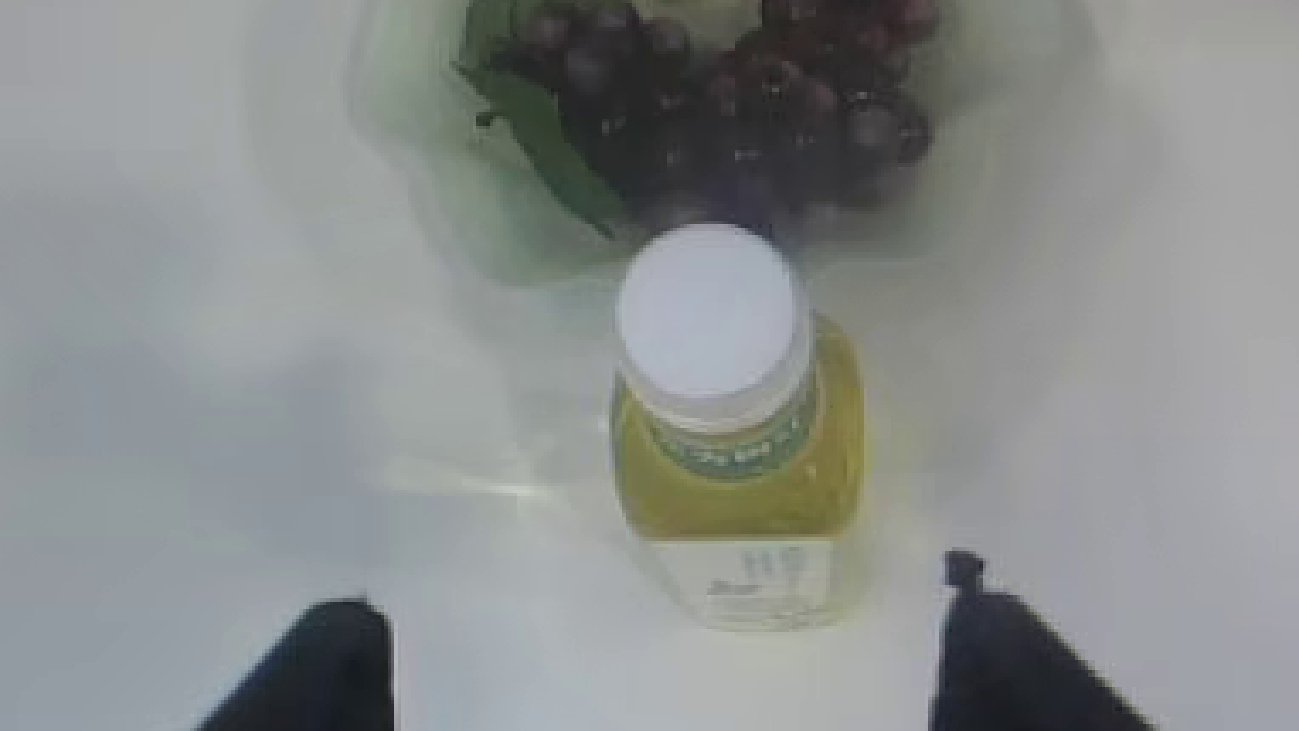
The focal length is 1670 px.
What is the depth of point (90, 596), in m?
0.548
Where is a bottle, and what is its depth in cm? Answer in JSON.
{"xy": [736, 409], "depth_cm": 33.6}
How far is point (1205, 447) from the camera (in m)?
0.513
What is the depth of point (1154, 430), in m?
0.518
